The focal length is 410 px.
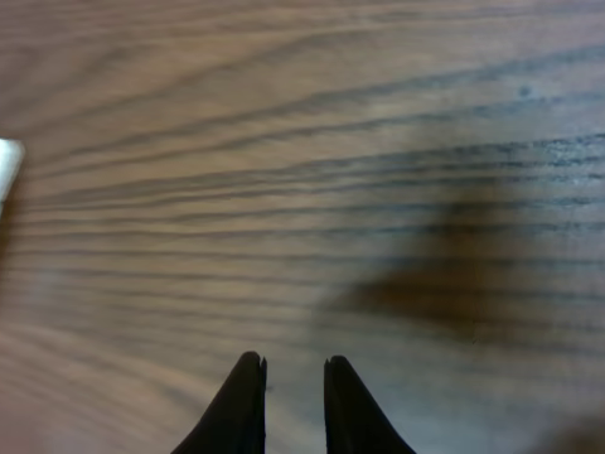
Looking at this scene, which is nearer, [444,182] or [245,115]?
[444,182]

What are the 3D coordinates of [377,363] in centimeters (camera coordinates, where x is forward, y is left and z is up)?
(12.2, -2.3, -4.1)

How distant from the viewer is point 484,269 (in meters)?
0.110

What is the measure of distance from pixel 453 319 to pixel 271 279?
57 millimetres

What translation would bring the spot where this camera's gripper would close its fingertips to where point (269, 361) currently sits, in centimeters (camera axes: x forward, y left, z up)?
(4.1, 1.2, -1.0)

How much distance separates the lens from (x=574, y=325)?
0.103 metres

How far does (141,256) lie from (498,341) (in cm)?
12.5

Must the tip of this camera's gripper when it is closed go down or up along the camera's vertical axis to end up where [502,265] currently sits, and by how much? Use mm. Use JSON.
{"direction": "up", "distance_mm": 24}

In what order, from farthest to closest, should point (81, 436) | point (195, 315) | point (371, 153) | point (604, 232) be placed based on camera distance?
point (81, 436) → point (195, 315) → point (371, 153) → point (604, 232)

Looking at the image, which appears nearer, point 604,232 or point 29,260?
point 604,232

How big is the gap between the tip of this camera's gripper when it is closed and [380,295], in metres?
0.037

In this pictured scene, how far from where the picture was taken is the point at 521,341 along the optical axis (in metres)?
0.107

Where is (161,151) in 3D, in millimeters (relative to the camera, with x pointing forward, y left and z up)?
(151, 52, 28)

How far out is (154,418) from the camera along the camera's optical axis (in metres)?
0.156

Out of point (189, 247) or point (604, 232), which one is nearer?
point (604, 232)

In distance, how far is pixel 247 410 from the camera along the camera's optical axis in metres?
0.068

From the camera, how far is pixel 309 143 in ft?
0.421

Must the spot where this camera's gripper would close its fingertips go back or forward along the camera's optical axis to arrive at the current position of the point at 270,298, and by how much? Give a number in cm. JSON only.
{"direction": "forward", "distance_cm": 4.0}

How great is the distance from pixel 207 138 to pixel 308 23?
0.165 feet

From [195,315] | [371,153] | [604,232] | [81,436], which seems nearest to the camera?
[604,232]

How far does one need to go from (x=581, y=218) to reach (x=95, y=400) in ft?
0.603

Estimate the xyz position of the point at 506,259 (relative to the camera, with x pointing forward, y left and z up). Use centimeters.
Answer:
(10.8, -5.4, -0.9)

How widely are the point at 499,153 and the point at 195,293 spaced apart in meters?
0.108

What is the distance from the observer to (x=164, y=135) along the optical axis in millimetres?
150

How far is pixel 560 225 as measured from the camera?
0.103 meters

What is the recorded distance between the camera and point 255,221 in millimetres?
137

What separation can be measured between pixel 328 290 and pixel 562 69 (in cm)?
8.7
